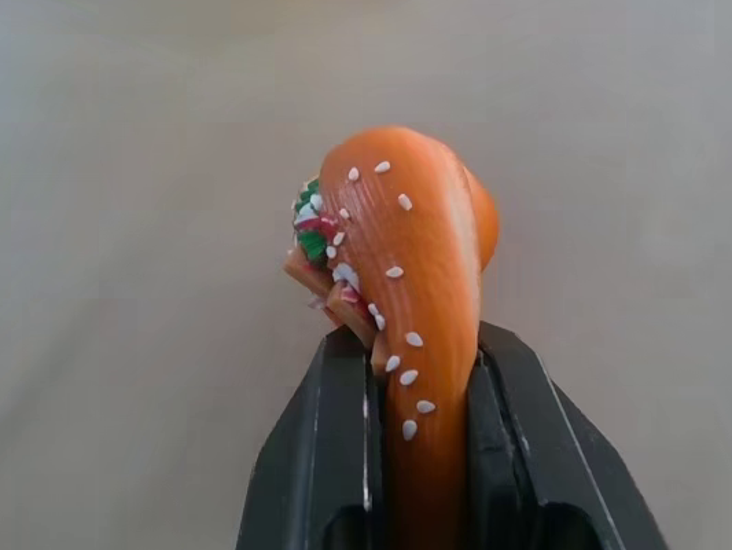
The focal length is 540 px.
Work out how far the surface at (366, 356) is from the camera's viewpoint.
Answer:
Around 3.0 inches
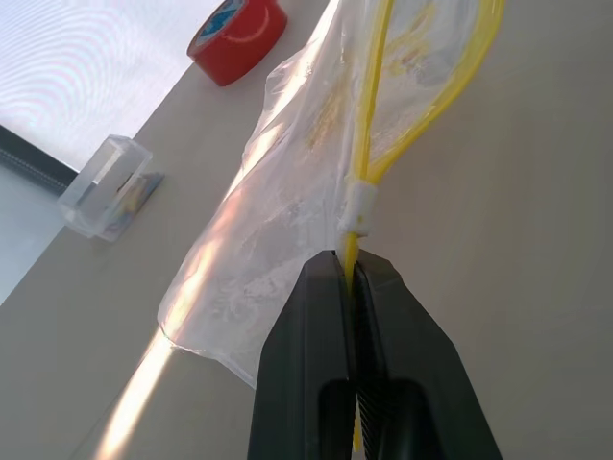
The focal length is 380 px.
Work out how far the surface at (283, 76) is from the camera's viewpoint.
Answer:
Around 12.6 inches
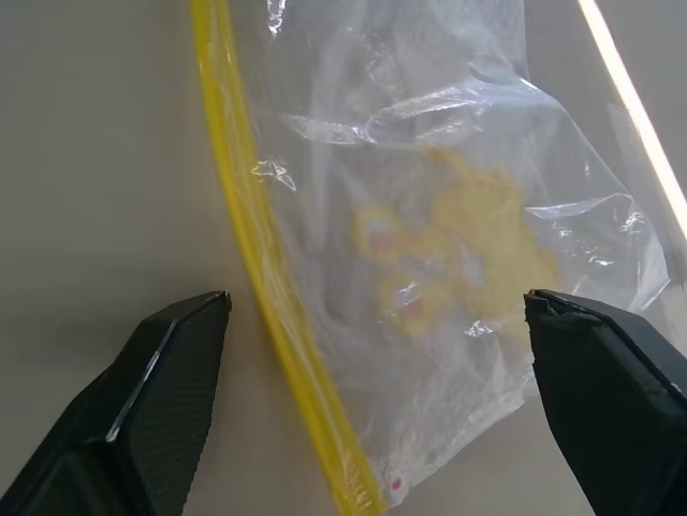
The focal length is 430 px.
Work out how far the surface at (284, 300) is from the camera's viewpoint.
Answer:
Around 4.2 inches
